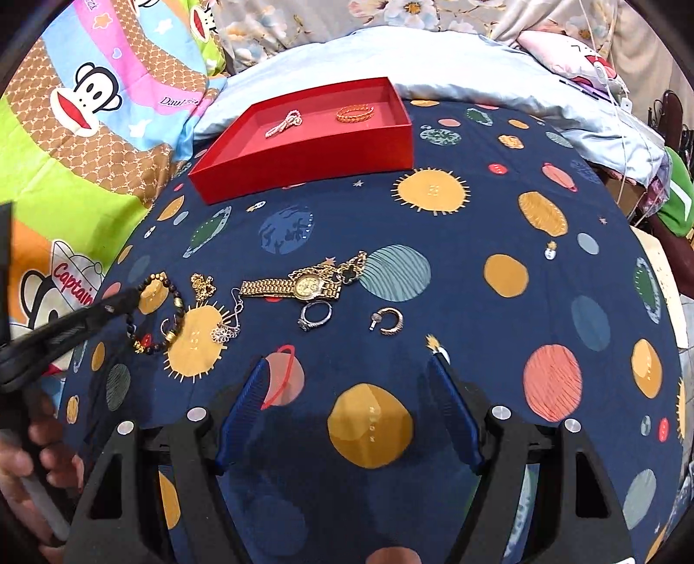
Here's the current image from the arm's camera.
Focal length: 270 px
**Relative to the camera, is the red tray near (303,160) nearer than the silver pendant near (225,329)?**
No

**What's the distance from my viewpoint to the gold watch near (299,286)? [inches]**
7.4 in

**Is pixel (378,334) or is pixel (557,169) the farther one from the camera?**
Pixel (557,169)

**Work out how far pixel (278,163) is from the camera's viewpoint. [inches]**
9.3 in

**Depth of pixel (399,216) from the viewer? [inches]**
8.3 in

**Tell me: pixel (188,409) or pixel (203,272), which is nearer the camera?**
Pixel (188,409)

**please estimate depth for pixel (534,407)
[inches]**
4.6 in

